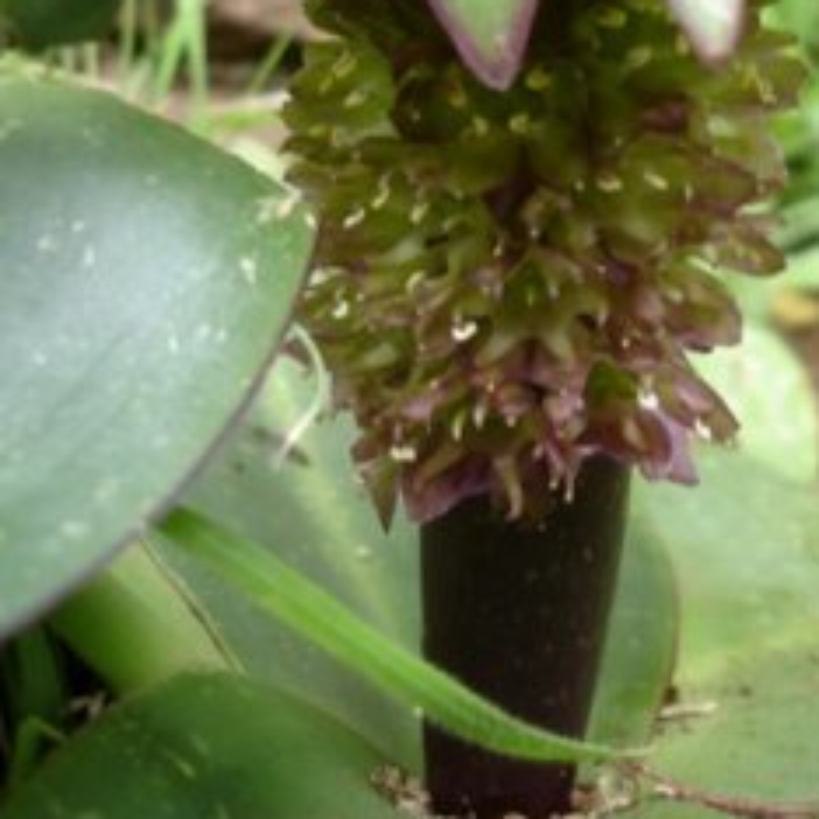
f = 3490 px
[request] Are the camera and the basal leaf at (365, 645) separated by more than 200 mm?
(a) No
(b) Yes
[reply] (b)
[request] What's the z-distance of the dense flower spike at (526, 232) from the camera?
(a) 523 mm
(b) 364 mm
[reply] (a)
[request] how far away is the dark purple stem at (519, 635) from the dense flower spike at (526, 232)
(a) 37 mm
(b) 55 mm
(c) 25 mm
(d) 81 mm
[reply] (d)
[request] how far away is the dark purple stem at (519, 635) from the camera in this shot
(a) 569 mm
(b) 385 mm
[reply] (a)
